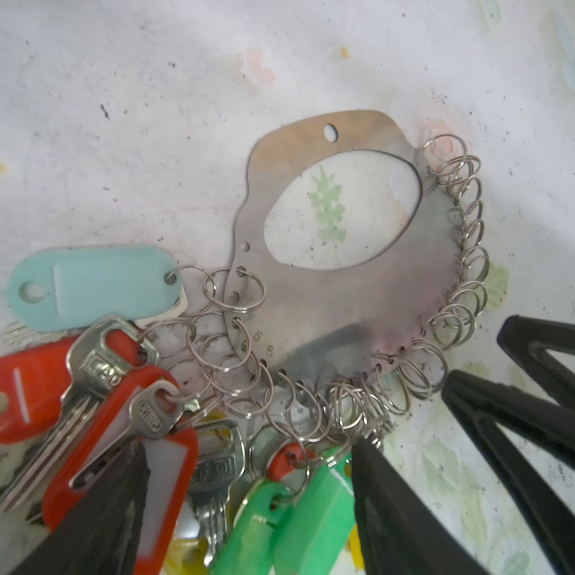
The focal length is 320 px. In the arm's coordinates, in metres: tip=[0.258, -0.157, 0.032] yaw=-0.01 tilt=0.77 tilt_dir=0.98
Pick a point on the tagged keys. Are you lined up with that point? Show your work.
Tagged keys: at (100, 368)
Where the gripper would land, going straight down: (217, 441)
Offset right in the image ≈ -0.038 m
Offset up in the image ≈ 0.026 m
Image right, in the arm's axes = (cos(yaw), sin(yaw)) = (cos(-0.01), sin(-0.01)) = (1.000, -0.010)
Image up, in the arm's axes = (-sin(yaw), cos(yaw)) = (0.010, 1.000)
Move = offset right × image right + offset up × image up = -0.038 × (1.000, -0.010) + 0.026 × (0.010, 1.000) = (-0.038, 0.026) m
Target = tip + move = (0.258, -0.157) + (-0.038, 0.026) = (0.220, -0.131) m
Length of the move = √((-0.038)² + 0.026²) = 0.046 m
Lined up (within 0.02 m)? 0.046 ≥ 0.02, so no
